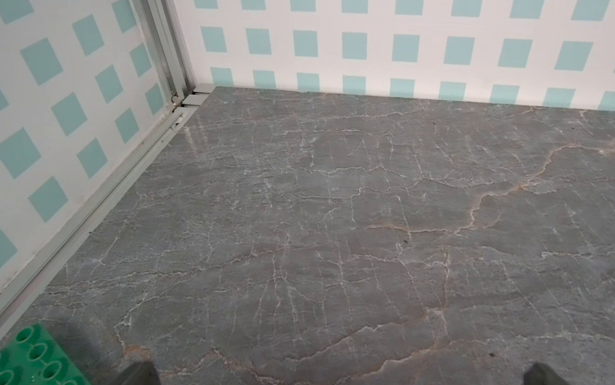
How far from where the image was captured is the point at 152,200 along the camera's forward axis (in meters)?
0.321

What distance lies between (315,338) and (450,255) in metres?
0.108

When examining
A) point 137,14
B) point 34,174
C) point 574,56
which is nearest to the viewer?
point 34,174

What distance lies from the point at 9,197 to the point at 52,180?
4.0 centimetres

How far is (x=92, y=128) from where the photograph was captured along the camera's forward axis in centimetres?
39.8

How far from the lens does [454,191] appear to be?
0.296m

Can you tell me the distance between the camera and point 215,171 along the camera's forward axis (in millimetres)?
342

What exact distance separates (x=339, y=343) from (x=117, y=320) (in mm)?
141

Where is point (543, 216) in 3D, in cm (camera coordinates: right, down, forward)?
(18.1, 1.7, 26.8)

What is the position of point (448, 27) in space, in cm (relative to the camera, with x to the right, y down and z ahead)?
(15.6, -17.0, 38.7)

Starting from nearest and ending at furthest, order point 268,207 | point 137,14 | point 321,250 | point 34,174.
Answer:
point 321,250 < point 268,207 < point 34,174 < point 137,14

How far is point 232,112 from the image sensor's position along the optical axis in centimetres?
41.2

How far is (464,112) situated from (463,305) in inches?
8.65

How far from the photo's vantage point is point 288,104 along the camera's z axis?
0.415m

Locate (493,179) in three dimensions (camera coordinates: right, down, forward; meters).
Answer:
(0.159, -0.010, 0.301)

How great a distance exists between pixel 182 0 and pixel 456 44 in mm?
328

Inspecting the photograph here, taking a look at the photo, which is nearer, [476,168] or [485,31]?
[476,168]

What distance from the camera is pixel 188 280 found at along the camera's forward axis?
26.1cm

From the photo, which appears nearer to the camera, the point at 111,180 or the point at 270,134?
the point at 270,134

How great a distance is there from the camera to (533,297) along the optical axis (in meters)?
0.224

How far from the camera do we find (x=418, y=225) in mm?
273

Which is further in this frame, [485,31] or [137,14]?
[137,14]

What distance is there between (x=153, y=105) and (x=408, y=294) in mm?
396
